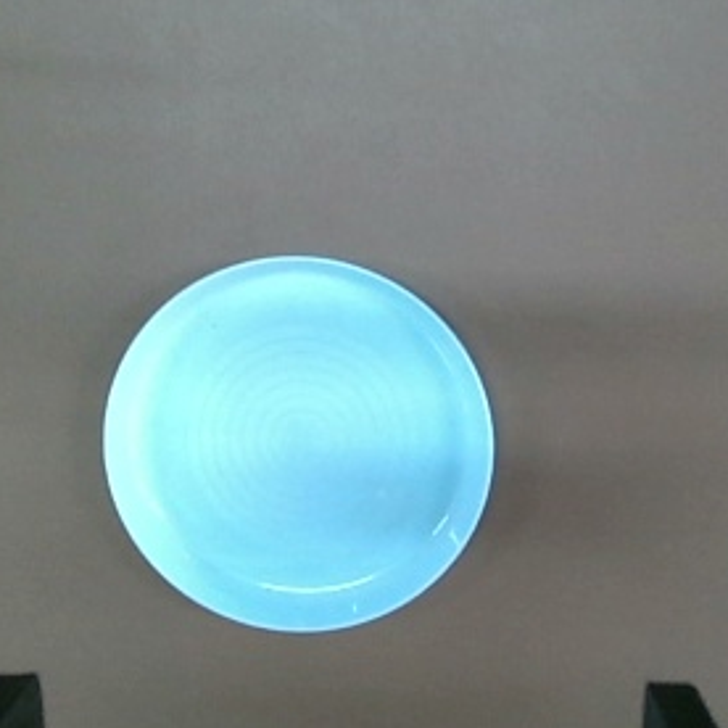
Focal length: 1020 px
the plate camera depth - 0.500 m
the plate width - 0.185 m
